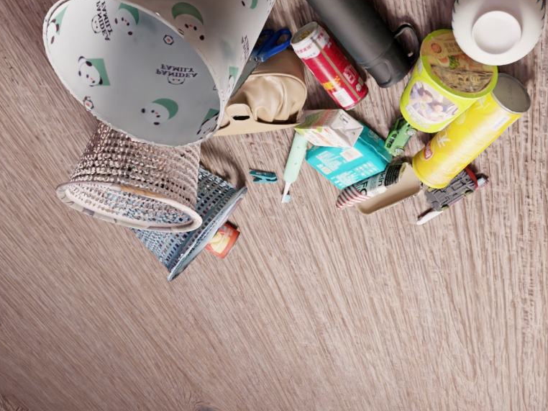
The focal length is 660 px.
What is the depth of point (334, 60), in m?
0.95
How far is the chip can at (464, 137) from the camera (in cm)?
98.3
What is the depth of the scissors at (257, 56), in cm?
93.0
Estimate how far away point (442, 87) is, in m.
0.86
